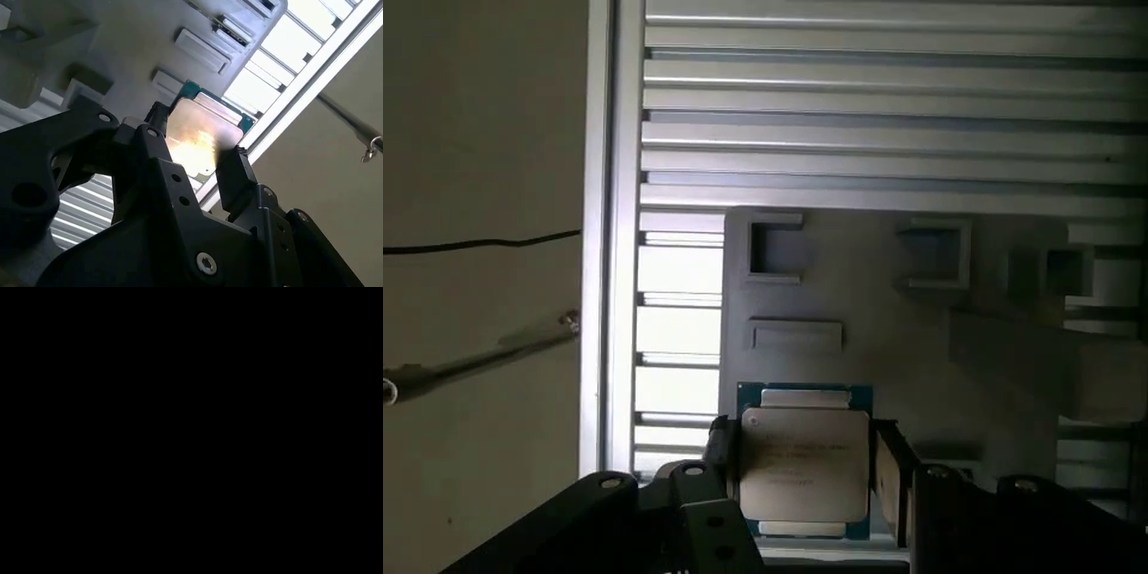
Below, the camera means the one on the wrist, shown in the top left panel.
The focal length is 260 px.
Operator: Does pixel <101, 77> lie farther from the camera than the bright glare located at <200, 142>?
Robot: Yes
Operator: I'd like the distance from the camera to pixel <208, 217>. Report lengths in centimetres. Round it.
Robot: Approximately 8 cm
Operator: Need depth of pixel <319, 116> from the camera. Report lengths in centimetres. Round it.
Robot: Approximately 121 cm
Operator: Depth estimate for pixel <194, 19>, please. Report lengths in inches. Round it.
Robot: Approximately 10 in
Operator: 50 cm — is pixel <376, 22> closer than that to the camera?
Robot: Yes
